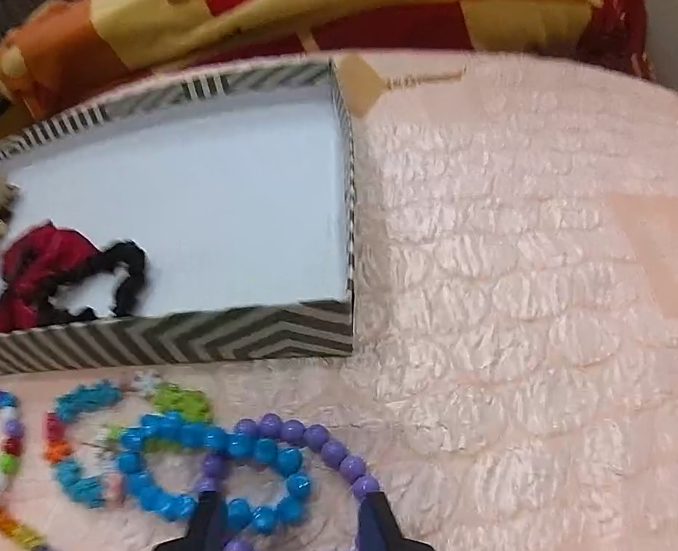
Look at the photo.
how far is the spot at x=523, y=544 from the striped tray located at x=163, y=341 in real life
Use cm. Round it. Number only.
15
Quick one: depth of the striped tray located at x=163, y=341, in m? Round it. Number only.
0.16
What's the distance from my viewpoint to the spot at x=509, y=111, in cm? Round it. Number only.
31
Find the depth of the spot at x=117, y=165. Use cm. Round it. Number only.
29
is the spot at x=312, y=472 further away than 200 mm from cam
no
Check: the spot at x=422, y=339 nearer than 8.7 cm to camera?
no
